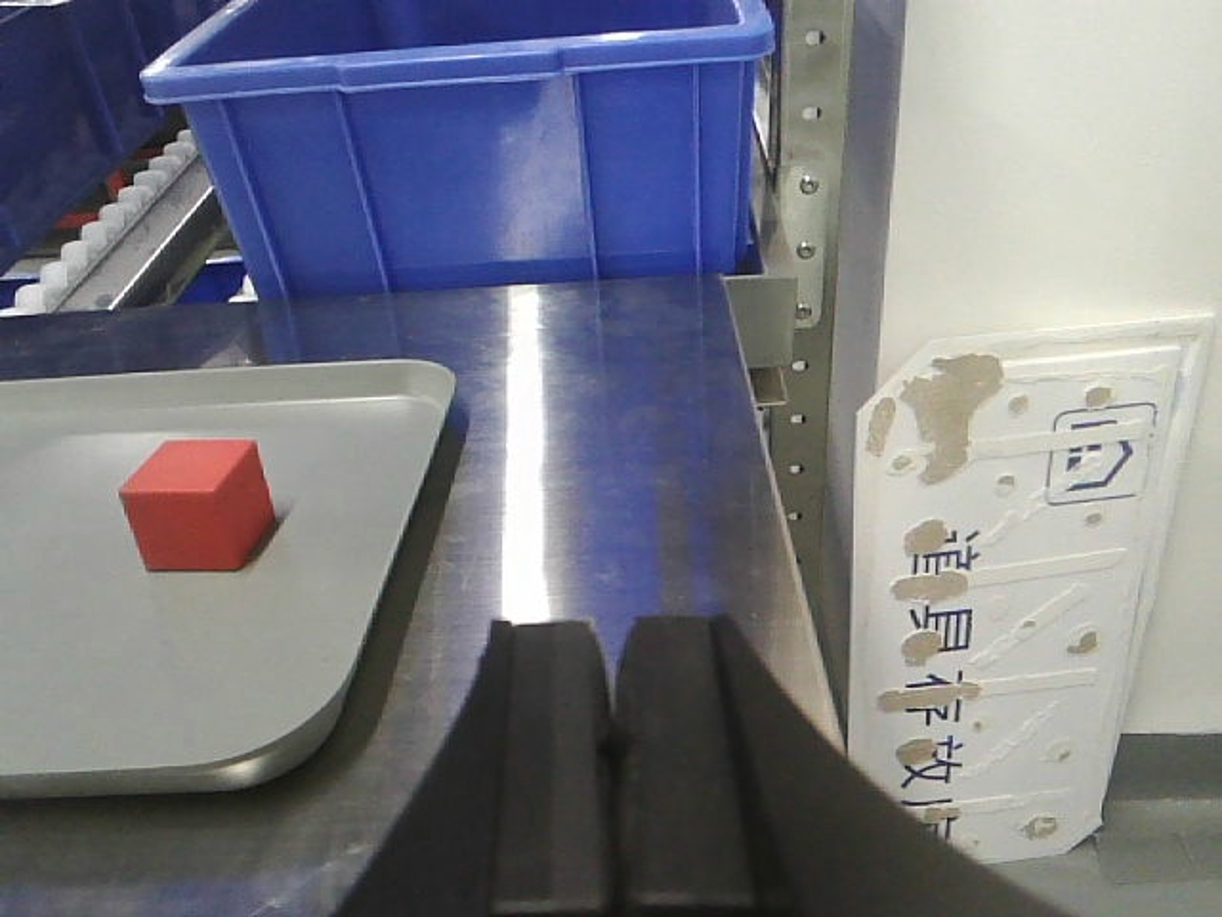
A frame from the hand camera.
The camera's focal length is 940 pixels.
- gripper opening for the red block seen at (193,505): 5.3cm
